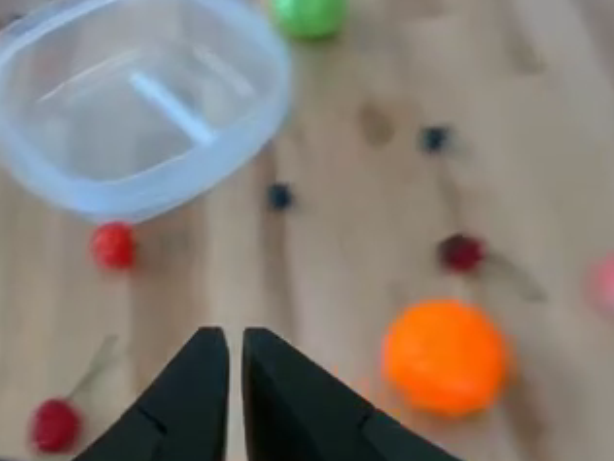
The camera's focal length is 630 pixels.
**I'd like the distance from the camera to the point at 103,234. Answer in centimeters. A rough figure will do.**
33 centimeters

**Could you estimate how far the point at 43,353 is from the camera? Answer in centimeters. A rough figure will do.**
31 centimeters

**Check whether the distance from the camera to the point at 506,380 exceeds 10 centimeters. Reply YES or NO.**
YES

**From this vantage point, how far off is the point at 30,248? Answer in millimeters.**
343 millimeters

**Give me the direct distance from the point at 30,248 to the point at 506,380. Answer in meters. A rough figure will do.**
0.26 meters

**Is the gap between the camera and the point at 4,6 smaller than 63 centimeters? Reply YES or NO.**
YES

